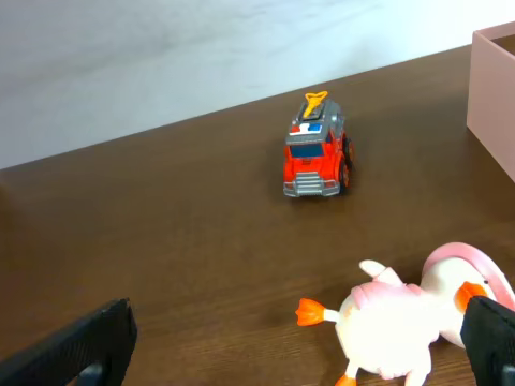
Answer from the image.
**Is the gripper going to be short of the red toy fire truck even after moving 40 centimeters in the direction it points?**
No.

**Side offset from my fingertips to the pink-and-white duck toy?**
Right: 5.2 centimeters.

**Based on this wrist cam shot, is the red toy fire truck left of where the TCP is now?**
No.

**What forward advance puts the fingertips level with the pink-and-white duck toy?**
7.2 centimeters.

